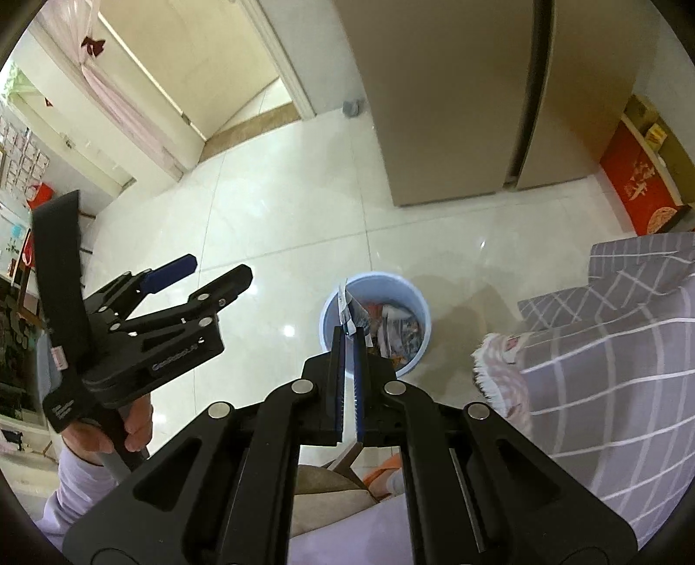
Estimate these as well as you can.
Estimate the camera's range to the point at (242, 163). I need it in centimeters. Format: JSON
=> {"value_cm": 126.8}
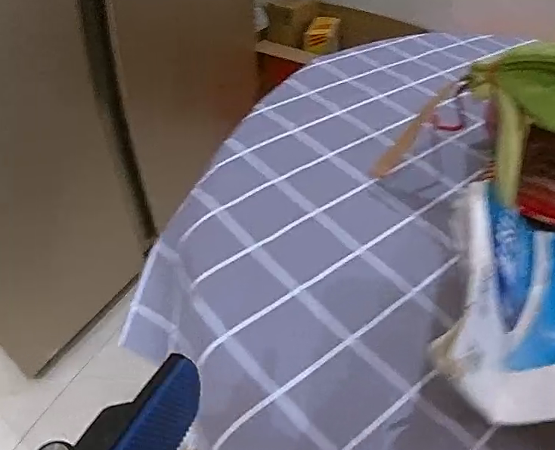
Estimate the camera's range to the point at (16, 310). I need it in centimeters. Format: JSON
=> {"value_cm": 81.1}
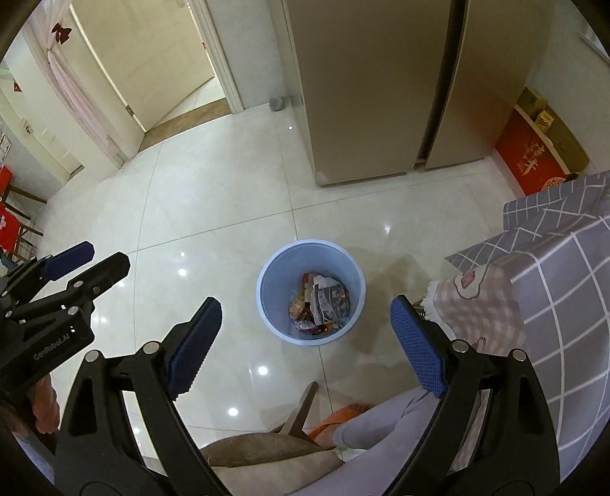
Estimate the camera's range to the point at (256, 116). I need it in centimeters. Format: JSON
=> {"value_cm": 120.4}
